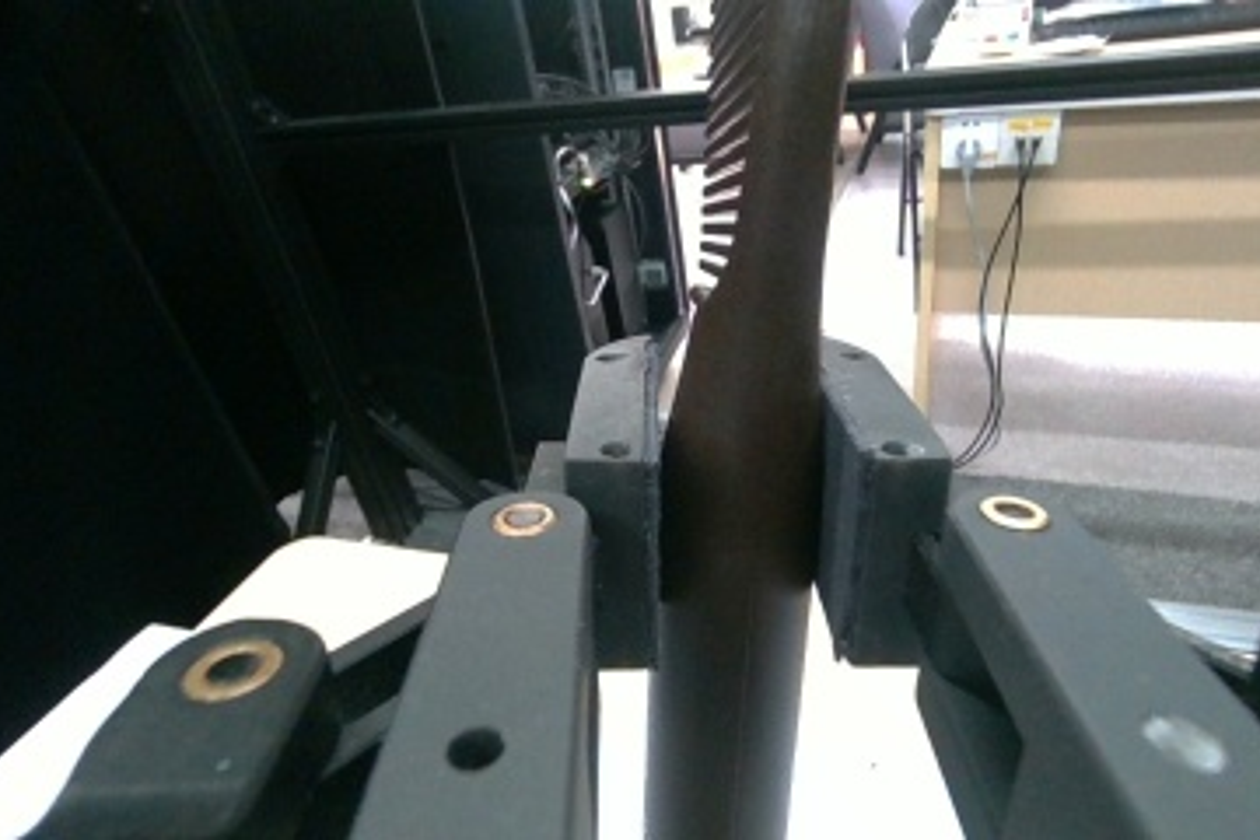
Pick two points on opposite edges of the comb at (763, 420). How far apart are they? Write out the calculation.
Real span ≈ 1.8 cm
Endpoints: (672, 415), (819, 424)
Apparent span = √((819 − 672)² + (424 − 415)²) = 147 px
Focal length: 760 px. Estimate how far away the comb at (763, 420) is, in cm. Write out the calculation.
Depth = focal length × real span / apparent span = 760 × 1.8 / 147 = 9.3 cm
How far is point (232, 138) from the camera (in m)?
1.098
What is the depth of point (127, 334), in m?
1.068
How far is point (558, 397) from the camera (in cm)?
154.4
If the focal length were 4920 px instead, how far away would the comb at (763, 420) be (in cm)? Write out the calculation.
Depth = focal length × real span / apparent span = 4920 × 1.8 / 147 = 60.2 cm
